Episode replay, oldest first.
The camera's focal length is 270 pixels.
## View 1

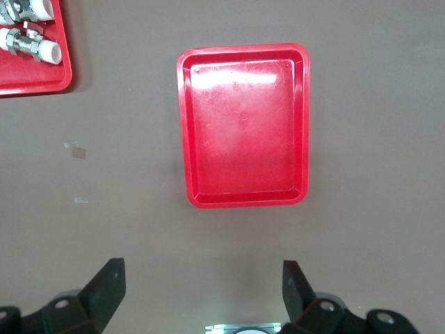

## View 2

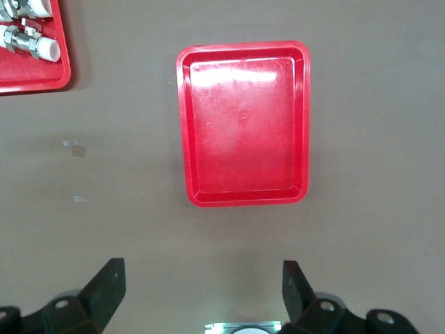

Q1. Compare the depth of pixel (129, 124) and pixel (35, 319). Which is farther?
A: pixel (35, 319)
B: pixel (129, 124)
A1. B: pixel (129, 124)

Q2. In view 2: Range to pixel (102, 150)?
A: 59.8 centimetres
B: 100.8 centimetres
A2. A: 59.8 centimetres

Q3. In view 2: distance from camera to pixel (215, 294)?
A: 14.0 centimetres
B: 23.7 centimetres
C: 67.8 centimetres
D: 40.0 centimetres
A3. C: 67.8 centimetres

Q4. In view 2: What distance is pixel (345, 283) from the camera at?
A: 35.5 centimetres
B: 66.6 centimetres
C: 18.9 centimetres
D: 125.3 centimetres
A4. B: 66.6 centimetres

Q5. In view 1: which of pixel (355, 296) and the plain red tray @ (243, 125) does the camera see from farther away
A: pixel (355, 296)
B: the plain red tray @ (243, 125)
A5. A: pixel (355, 296)

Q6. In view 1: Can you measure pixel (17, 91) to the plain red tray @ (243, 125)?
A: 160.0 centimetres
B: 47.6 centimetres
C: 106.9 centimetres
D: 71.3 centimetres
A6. B: 47.6 centimetres

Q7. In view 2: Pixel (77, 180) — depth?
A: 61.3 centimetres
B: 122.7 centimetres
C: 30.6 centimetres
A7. A: 61.3 centimetres

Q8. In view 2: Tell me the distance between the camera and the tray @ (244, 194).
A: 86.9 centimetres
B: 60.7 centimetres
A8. B: 60.7 centimetres

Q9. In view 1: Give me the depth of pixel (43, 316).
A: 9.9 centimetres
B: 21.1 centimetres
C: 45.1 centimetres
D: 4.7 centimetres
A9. A: 9.9 centimetres

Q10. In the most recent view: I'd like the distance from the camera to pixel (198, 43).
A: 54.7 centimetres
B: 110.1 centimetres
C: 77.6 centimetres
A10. A: 54.7 centimetres

